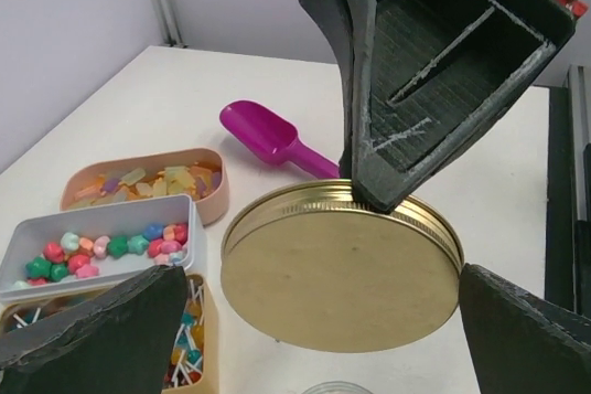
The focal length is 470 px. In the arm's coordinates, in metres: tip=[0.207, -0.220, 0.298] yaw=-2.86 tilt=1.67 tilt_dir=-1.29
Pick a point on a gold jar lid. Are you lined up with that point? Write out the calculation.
Gold jar lid: at (340, 274)
Going straight down, the gripper lands at: (326, 304)
Gap right in the picture ≈ 0.005 m
Gap up in the picture ≈ 0.005 m
Picture right, in the arm's axes = (cos(yaw), sin(yaw)) = (cos(-2.86), sin(-2.86)) = (-0.961, -0.278)
Picture up, in the arm's axes = (-sin(yaw), cos(yaw)) = (0.278, -0.961)
Move = gap right × picture right + gap up × picture up = 0.005 × (-0.961, -0.278) + 0.005 × (0.278, -0.961) = (-0.003, -0.006) m
Target = tip + move = (0.207, -0.220) + (-0.003, -0.006) = (0.204, -0.226) m
Length of the move = √((-0.003)² + (-0.006)²) = 0.007 m
Lined up (within 0.02 m)? 0.007 < 0.02, so yes
